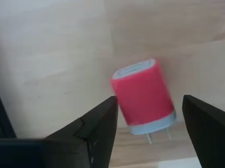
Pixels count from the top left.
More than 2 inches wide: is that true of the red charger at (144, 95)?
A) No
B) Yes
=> A) No
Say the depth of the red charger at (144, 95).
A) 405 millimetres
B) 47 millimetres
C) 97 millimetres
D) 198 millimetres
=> C) 97 millimetres
